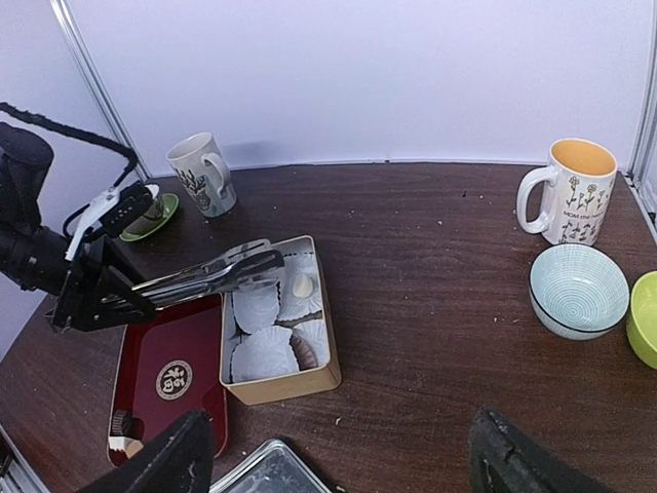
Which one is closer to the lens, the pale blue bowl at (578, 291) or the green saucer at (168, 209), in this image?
The pale blue bowl is closer to the camera.
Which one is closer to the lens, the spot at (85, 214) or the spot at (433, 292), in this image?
The spot at (85, 214) is closer to the camera.
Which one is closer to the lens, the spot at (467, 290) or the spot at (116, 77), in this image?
The spot at (467, 290) is closer to the camera.
